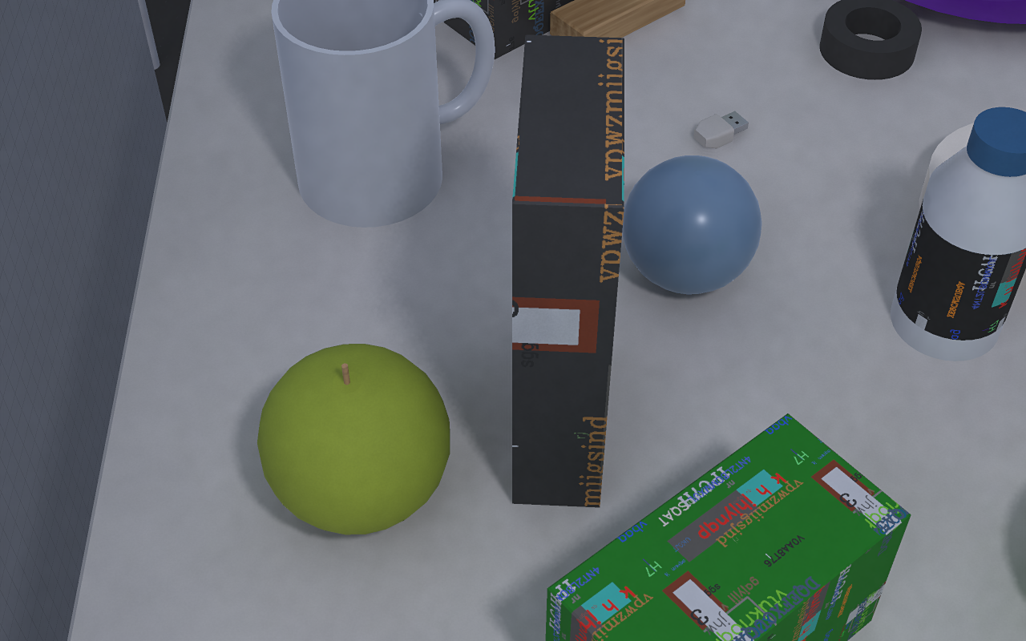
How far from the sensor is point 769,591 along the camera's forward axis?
48.4 cm

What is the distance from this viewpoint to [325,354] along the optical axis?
56.8 cm

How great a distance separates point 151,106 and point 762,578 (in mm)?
880

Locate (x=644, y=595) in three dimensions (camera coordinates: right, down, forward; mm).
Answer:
(46, 96, 483)

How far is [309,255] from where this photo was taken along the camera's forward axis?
70.3 centimetres

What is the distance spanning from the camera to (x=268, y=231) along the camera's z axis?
0.71 meters

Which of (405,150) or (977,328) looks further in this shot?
(405,150)

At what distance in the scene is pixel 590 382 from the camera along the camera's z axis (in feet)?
1.76

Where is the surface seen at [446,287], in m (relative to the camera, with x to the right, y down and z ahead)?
(-0.033, -0.016, 0.688)

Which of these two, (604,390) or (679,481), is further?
(679,481)

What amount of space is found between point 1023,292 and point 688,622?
308mm

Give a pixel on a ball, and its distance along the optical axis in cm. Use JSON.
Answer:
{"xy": [692, 224], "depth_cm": 63.6}

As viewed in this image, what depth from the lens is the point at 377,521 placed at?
55.8 cm

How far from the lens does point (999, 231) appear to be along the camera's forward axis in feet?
1.95

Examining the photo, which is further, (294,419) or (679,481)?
(679,481)

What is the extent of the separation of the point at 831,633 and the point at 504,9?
41.2 centimetres

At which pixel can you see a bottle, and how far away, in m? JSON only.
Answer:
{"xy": [967, 244], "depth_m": 0.602}

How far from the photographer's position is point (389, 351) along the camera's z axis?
1.895 ft

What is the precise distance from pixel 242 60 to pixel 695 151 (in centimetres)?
26.9
